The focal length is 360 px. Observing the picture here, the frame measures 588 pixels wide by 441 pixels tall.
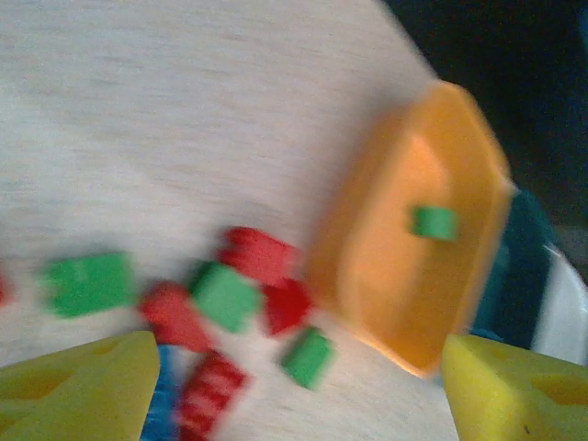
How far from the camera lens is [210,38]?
25.6 cm

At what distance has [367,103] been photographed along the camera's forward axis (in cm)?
35.1

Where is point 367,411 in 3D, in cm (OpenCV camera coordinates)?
(7.1, 18.7, 34.7)

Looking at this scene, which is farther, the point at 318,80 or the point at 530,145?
the point at 530,145

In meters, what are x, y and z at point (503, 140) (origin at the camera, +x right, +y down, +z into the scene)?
(0.273, -0.104, 0.460)

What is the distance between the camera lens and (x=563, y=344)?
0.544m

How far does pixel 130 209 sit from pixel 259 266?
90 mm

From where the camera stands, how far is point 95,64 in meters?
0.212

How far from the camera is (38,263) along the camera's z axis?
7.69 inches

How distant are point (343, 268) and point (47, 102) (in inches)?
8.03

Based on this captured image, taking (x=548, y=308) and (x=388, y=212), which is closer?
(x=388, y=212)

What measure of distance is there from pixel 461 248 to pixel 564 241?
378 mm

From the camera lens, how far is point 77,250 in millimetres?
206

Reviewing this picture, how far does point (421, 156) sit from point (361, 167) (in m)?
0.114

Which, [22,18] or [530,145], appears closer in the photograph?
[22,18]

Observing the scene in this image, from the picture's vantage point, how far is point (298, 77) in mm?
301

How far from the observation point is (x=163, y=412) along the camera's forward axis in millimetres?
212
